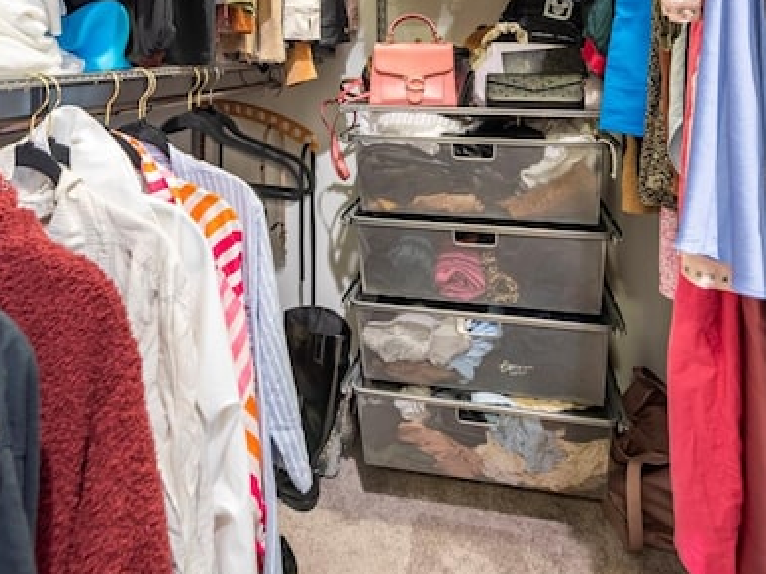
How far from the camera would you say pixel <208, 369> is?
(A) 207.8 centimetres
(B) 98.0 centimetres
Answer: B
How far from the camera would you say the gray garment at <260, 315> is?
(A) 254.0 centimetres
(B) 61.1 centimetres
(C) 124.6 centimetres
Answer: C
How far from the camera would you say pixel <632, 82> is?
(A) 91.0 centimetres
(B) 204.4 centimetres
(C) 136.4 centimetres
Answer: C
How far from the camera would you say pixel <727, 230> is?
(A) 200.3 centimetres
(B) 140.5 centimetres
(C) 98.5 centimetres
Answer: C
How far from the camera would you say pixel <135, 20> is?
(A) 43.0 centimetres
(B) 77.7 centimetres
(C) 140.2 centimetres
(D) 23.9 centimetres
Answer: C
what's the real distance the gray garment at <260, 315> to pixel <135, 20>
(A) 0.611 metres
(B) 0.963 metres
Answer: A
